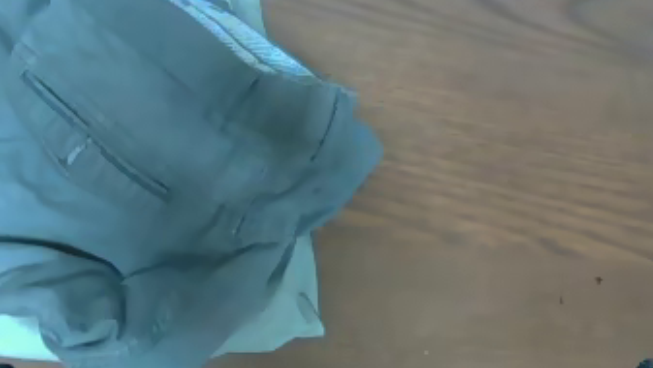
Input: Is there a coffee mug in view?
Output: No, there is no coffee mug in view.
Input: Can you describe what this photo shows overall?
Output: A dark grey garment with a slit pocket and a patterned lining at its waistband lies on the left side of the view. Pale fabric shows from beneath it. The rest of the view is mostly a bare brown wood-grain surface with a few tiny dark specks.
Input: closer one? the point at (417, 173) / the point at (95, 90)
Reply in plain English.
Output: Of the point at (417, 173) and the point at (95, 90), the one in front from the camera's view is the point at (95, 90).
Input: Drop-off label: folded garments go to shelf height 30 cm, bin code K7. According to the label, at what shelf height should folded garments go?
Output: 30 cm
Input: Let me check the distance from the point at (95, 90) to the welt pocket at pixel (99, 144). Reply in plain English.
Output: From the point at (95, 90) to the welt pocket at pixel (99, 144) it is 0.036 m.
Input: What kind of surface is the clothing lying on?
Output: A brown wood-grain surface
